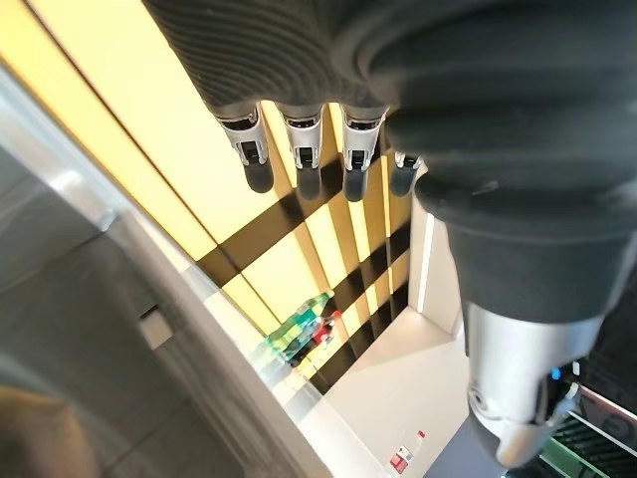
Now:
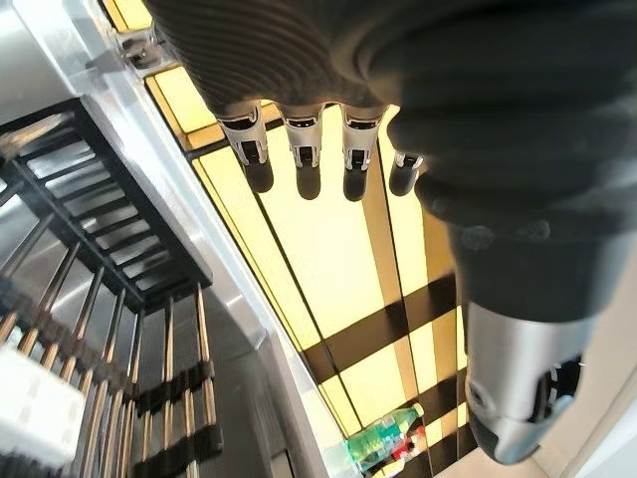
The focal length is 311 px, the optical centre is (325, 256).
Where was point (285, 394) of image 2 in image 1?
[143, 259]
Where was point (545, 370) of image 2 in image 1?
on the gripper
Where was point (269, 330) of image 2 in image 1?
[118, 208]
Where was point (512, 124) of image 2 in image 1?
on the gripper
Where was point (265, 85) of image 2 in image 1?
on the gripper
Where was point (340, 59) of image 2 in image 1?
on the gripper
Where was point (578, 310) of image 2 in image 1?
on the gripper
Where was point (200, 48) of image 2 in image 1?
on the gripper
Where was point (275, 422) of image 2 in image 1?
[134, 290]
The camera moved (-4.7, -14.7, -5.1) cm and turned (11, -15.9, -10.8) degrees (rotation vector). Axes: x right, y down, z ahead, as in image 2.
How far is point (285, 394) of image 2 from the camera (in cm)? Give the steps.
Same point in image 1: (143, 259)
Lens distortion: small
With the camera's turn undone = (143, 259) rotated by (-11, 15.9, 10.8) degrees = (240, 292)
Parallax in y = 292 - 394 = -102 px
Pixels from centre = 292 - 256 = 36 px
Depth = (focal length * move down - pixels from centre * move ahead) / parallax = (311 * (-14.7) - 36 * (-5.1)) / (-102) = (-4571.7 - (-183.6)) / (-102) = -4388.1 / (-102) = 43.0 cm
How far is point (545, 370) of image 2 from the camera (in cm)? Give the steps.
Same point in image 1: it moves with the camera, so can't triangulate
Depth by eye ≈ 7.8 cm
